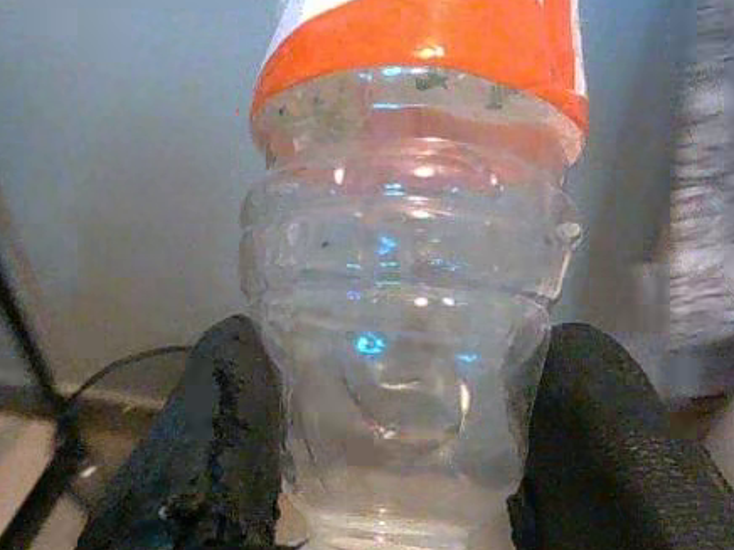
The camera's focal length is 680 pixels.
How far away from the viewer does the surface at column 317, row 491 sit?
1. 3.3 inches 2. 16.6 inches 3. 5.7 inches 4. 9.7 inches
1
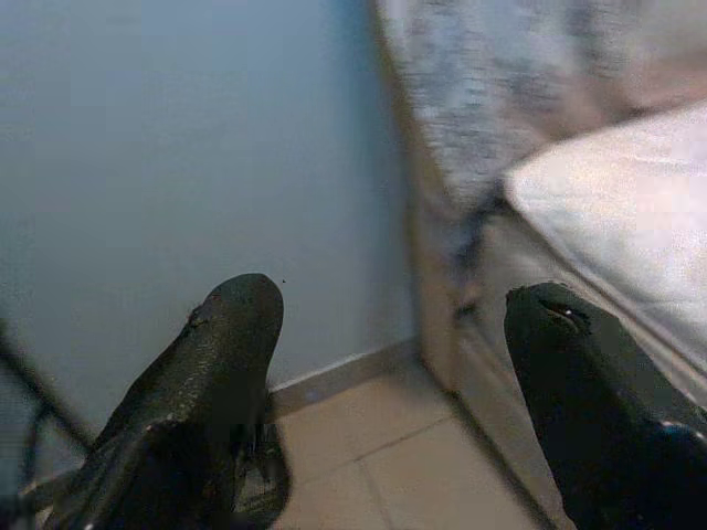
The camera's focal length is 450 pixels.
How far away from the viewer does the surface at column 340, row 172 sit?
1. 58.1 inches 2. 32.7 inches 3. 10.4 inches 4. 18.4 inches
2
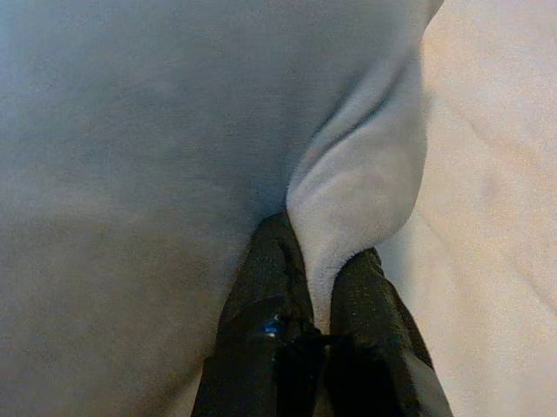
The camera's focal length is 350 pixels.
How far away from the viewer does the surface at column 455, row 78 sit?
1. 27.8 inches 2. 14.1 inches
2
